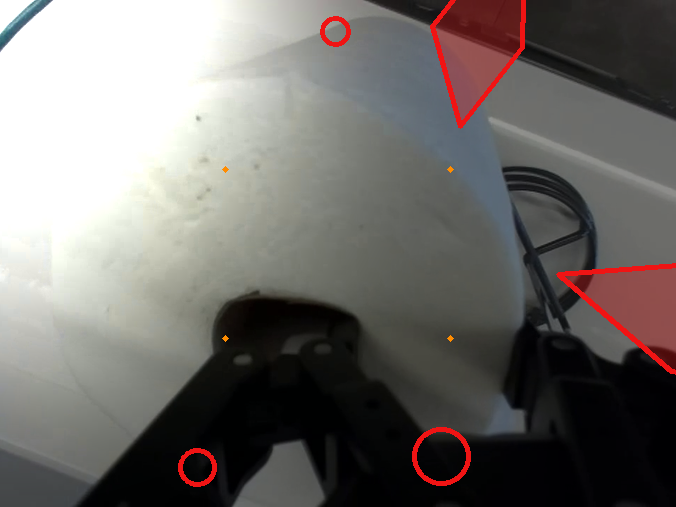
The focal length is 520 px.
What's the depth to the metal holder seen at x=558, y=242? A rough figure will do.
47 cm
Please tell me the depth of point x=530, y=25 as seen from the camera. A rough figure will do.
121 cm
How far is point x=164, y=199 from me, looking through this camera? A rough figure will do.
13 cm
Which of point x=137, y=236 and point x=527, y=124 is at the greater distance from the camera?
Point x=527, y=124
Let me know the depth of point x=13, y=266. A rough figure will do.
63 cm
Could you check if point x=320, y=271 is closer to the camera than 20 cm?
Yes
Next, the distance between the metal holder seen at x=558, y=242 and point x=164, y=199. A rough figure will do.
42 cm
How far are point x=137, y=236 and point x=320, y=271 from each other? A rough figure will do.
5 cm
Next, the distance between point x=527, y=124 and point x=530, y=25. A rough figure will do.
89 cm
